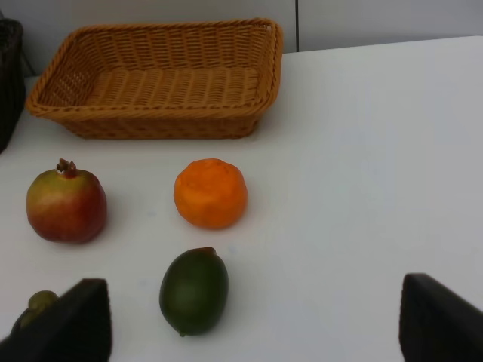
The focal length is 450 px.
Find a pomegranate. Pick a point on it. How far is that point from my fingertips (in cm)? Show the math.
Where the fingertips would meet: at (257, 300), depth ≈ 12.0 cm
Pomegranate: at (66, 205), depth ≈ 42.4 cm
Ahead = object depth - fingertip depth = 42.4 - 12.0 = 30.4 cm
Right of the fingertips ≈ -16.5 cm
Down from the fingertips ≈ -1.1 cm
Total distance = √(ahead² + right² + down²) = √(30.4² + (-16.5)² + (-1.1)²) = 34.6 cm
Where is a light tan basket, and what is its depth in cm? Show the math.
Position in the image: (152, 124)
Edge pixels: (34, 86), (280, 77)
Apparent span = √((280 - 34)² + (86 - 77)²) = 246 px
Actual span ≈ 30.3 cm
Depth = focal length × actual span / apparent span = 450 × 30.3 / 246 = 55.4 cm
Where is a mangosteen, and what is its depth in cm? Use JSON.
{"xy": [33, 305], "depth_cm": 36.3}
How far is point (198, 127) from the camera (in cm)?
53.2
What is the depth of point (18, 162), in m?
0.570
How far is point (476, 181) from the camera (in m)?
0.472
